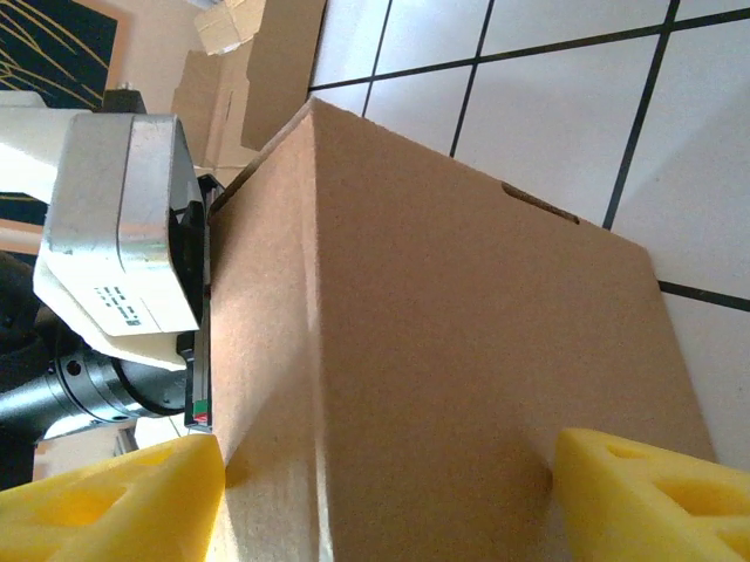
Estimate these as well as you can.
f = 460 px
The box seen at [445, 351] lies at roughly 9 cm from the camera.
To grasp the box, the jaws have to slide right.
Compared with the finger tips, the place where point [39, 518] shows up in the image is lower.
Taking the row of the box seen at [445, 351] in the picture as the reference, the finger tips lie below it.
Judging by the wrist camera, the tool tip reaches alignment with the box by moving up.
